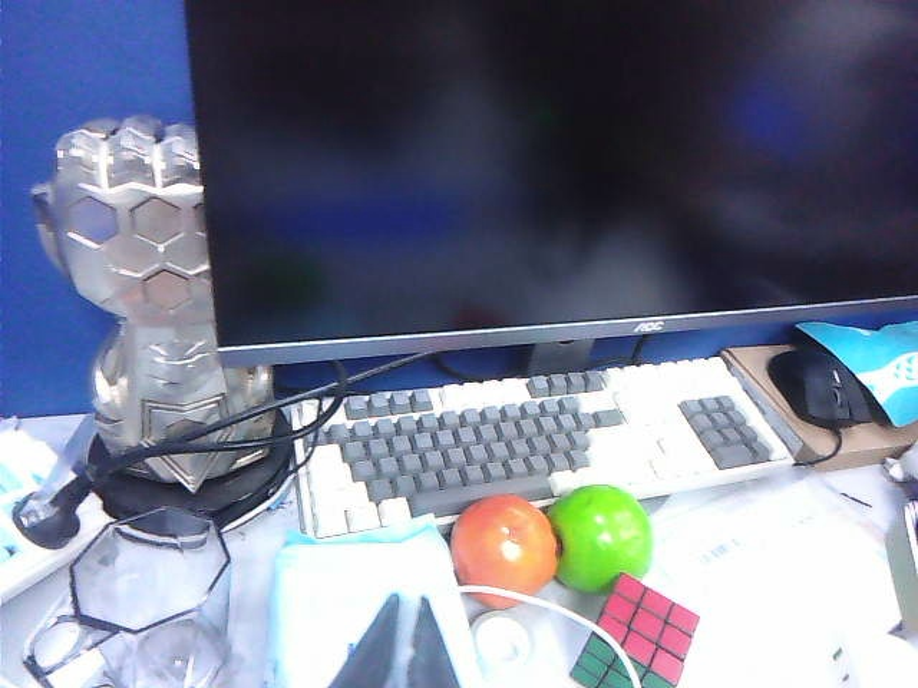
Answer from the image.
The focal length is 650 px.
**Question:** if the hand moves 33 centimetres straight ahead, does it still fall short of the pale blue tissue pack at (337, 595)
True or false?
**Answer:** false

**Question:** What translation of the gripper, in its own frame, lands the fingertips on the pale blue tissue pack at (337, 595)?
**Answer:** 7.8 centimetres left / 26.2 centimetres down / 22.2 centimetres forward

